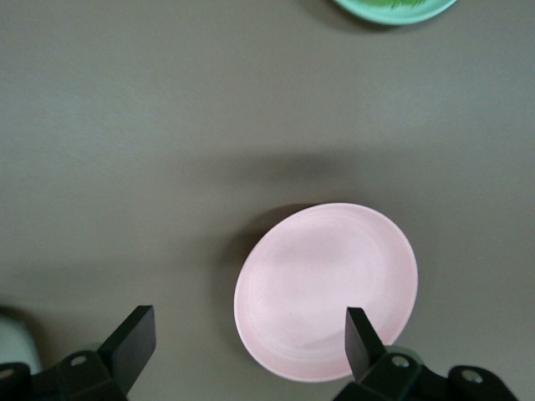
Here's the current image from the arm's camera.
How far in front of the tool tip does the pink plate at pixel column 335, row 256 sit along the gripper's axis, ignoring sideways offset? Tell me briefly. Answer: 18.8 centimeters more.
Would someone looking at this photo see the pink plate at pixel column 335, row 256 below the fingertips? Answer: No.
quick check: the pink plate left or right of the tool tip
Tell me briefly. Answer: Right, I think.
